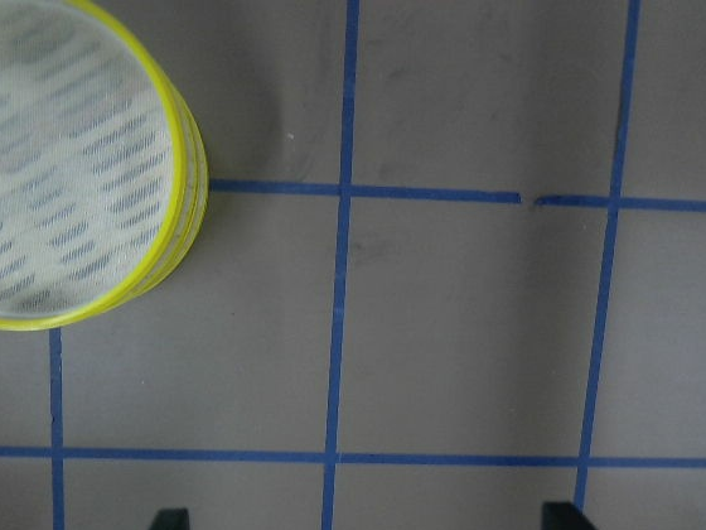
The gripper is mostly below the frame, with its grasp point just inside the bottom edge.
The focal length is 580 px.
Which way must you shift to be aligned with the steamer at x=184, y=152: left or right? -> left
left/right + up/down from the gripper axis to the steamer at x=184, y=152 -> left by 9.7 cm, up by 13.4 cm
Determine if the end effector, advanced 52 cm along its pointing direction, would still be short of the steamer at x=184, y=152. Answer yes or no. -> no
